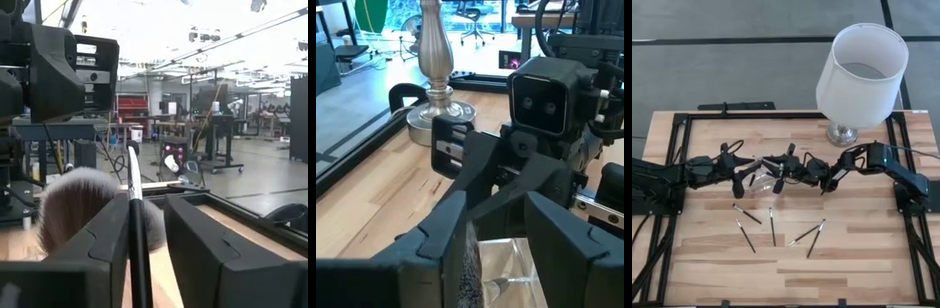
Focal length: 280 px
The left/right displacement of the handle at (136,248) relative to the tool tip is 5 mm left.
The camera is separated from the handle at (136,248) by 93 mm.
